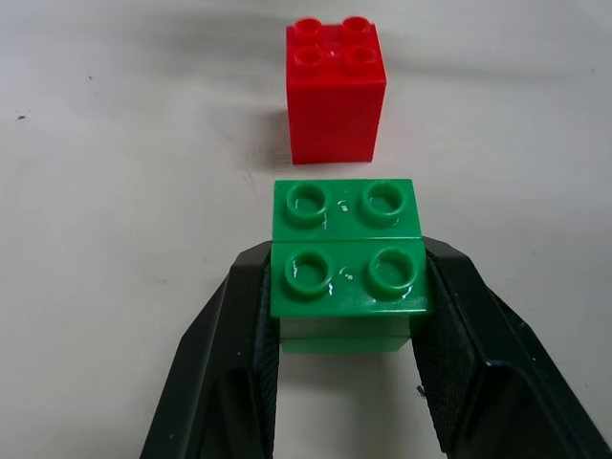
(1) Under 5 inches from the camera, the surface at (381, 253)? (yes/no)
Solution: yes
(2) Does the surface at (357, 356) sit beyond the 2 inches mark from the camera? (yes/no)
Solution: yes
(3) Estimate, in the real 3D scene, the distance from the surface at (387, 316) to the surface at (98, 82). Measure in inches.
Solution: 6 inches
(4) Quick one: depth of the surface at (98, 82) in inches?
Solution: 6 inches
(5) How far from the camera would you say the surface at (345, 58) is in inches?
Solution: 4 inches
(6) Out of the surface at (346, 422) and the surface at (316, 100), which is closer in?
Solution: the surface at (346, 422)
